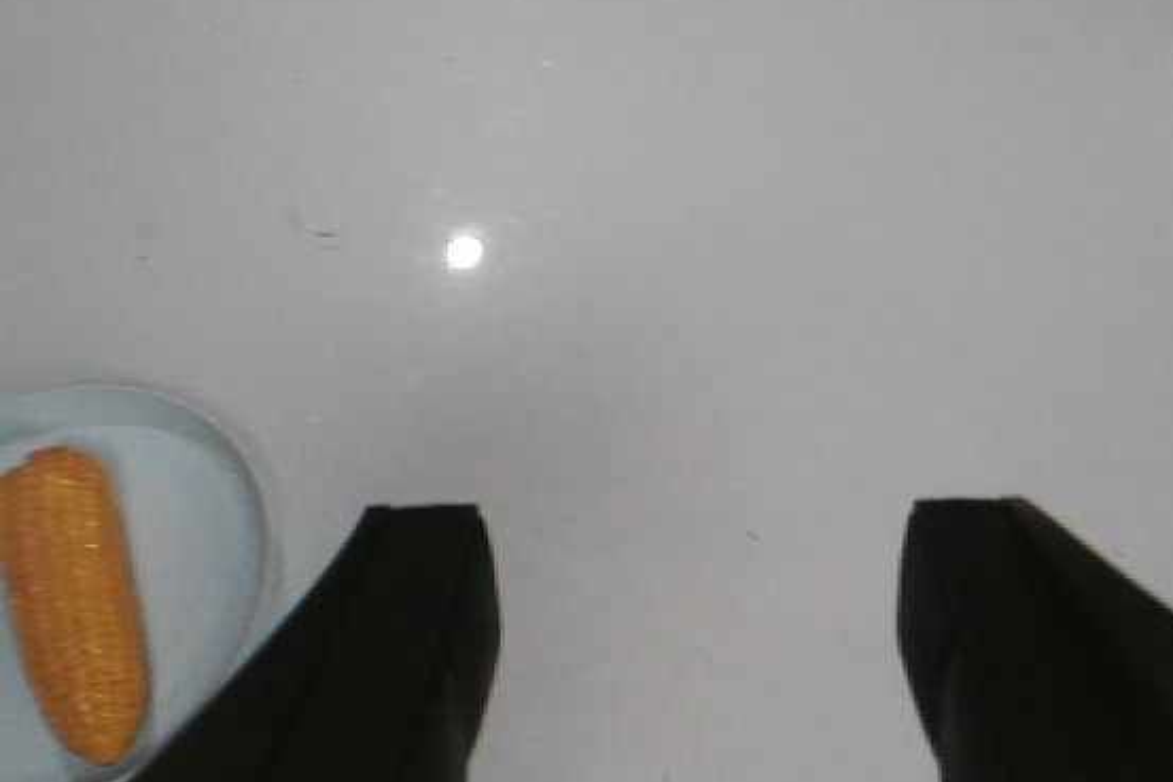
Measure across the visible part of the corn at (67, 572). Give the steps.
Real size ≈ 13.2 cm
Endpoints: (46, 450), (102, 763)
Size in pixels = √((102 - 46)² + (763 - 450)²) = 318 px
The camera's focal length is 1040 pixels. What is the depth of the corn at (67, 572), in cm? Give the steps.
Distance from the camera = focal length × real size / size in pixels = 1040 × 13.2 / 318 = 43.2 cm
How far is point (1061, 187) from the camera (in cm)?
63.1
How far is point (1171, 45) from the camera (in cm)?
69.1
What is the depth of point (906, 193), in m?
0.616
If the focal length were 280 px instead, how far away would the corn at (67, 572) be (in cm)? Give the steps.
Distance from the camera = focal length × real size / size in pixels = 280 × 13.2 / 318 = 11.6 cm
